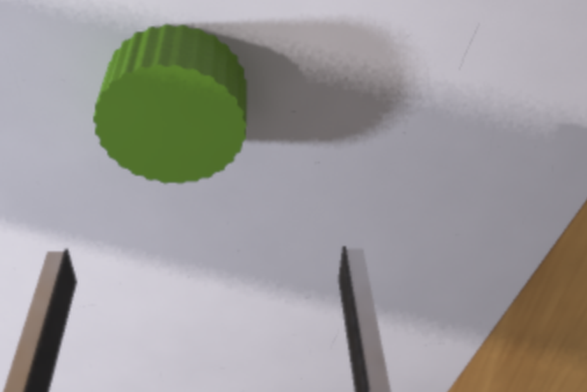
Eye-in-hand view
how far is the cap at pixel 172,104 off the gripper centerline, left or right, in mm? 12 millimetres to the left
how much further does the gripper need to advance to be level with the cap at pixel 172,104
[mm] 57 millimetres
